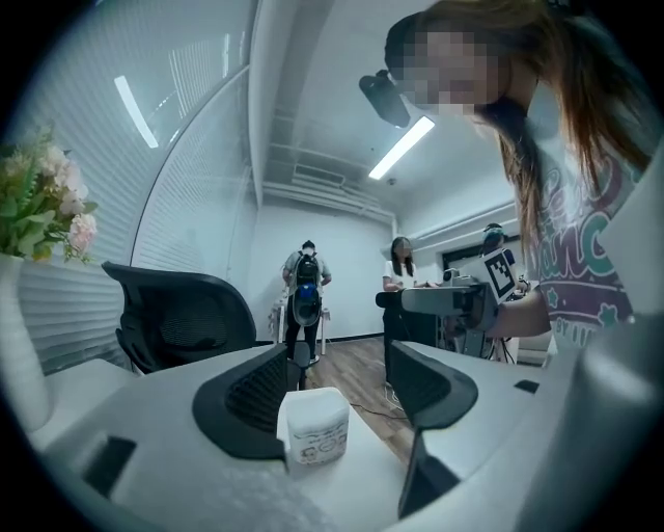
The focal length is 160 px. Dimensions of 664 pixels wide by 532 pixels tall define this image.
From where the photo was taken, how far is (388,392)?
128.2 centimetres

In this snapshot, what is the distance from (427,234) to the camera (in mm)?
2520

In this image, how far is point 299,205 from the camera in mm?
2951

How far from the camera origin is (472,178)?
1.939m

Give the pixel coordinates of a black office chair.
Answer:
(182, 317)

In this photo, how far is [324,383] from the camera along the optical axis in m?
1.460

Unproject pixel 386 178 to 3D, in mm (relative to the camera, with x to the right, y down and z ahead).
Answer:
(937, -1695, 2677)

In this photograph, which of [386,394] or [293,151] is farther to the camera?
[293,151]

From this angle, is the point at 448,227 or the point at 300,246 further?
the point at 300,246

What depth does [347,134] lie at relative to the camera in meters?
2.050

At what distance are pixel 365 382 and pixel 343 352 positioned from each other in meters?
0.918

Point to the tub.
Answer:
(313, 427)

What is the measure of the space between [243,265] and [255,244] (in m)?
0.692

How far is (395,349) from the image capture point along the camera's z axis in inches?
3.31

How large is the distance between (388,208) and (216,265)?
11.181ft

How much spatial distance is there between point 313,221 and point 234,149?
209.9 cm

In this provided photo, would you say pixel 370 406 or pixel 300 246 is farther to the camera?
pixel 300 246

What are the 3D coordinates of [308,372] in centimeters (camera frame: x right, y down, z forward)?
(-34.9, 129.1, 170.0)

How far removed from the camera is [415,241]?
2.828m
